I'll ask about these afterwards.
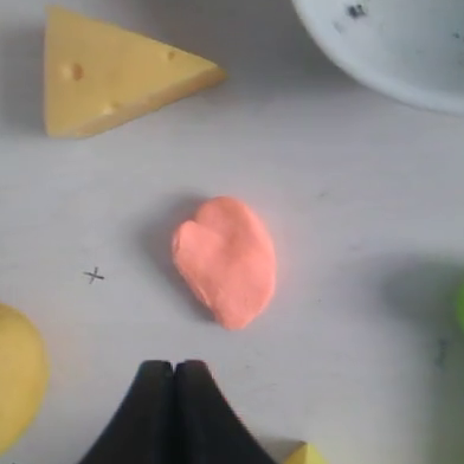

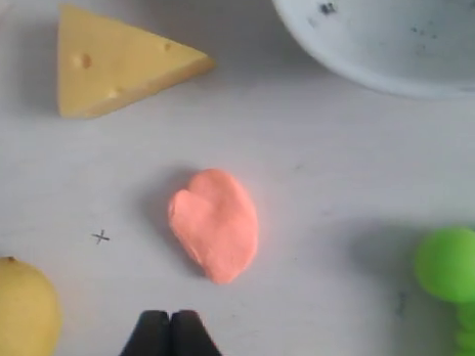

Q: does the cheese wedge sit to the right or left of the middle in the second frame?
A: left
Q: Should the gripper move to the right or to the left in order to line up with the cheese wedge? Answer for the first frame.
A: left
